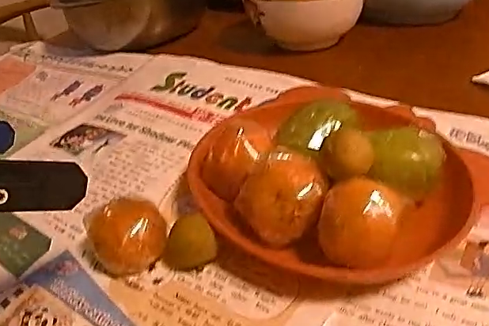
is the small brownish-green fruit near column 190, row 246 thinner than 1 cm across no
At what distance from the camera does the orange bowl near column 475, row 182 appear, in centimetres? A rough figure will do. 22 cm
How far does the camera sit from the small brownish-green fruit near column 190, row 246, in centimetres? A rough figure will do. 22 cm
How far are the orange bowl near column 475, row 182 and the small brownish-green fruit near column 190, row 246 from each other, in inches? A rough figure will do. 6 in
